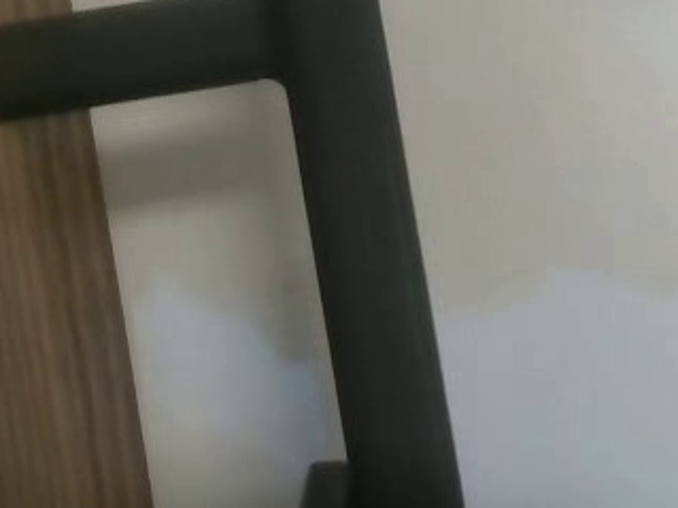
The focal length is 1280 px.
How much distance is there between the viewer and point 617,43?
0.798ft

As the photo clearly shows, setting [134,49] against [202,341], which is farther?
[202,341]

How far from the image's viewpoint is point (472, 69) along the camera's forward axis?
0.806 ft

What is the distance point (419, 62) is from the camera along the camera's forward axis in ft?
0.81

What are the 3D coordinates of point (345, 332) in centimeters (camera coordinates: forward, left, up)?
(16.6, -0.1, -1.0)

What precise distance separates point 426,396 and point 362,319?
1.3 cm

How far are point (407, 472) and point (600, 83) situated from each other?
0.11m

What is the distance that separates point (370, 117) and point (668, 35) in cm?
9.9

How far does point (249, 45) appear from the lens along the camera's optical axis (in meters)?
0.18

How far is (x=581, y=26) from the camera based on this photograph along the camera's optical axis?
244 millimetres

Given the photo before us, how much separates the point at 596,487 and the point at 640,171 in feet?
0.20

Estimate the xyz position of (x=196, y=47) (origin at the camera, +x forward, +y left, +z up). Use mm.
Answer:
(176, 19, 28)

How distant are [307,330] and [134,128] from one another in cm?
5.1

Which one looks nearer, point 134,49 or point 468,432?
point 134,49

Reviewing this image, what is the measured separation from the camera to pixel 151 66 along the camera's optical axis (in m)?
0.18

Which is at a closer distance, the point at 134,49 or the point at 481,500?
the point at 134,49

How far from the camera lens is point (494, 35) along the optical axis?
0.806 ft

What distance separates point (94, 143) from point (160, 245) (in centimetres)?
2.3

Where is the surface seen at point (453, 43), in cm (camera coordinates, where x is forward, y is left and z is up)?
(24.6, -2.2, 4.1)

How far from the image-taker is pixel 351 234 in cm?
16.6

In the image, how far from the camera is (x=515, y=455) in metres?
0.24
